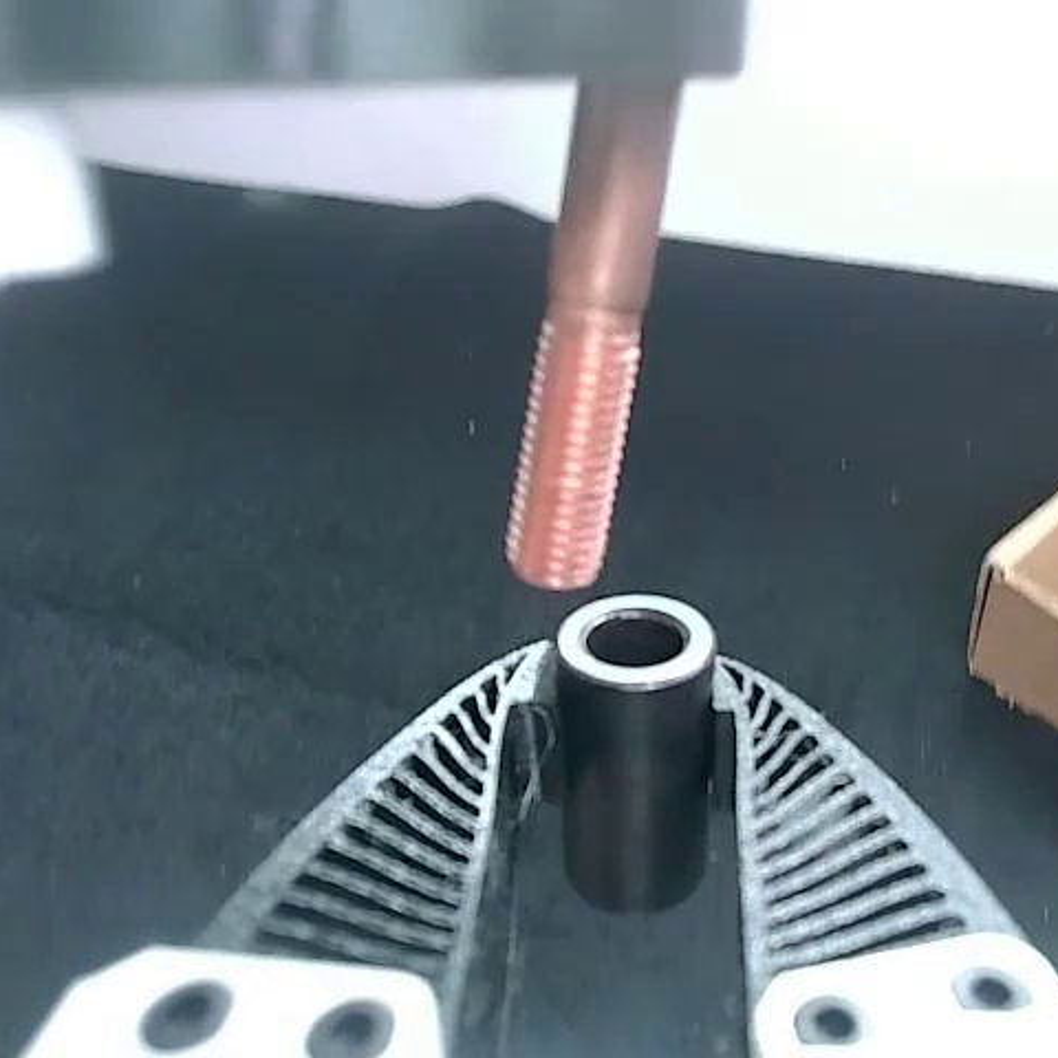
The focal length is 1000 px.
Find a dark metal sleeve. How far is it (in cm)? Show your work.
Pixel: (633, 651)
Endpoints: (630, 909), (637, 596)
Size in the image = √((637 - 630)² + (909 - 596)²) = 313 px
Physical size ≈ 4.0 cm
Distance = focal length · physical size / size in the image = 1000 · 4.0 / 313 = 12.8 cm
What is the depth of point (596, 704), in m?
0.116
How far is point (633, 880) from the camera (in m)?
0.127
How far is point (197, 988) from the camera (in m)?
0.075
